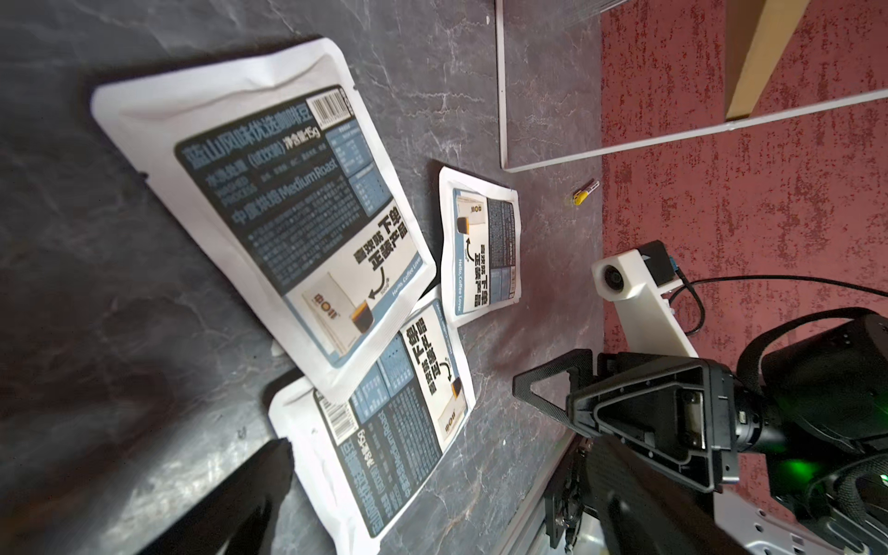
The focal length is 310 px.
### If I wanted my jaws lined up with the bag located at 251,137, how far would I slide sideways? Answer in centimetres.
From here, 6.8 centimetres left.

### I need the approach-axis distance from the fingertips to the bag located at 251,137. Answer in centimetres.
Around 5.8 centimetres forward.

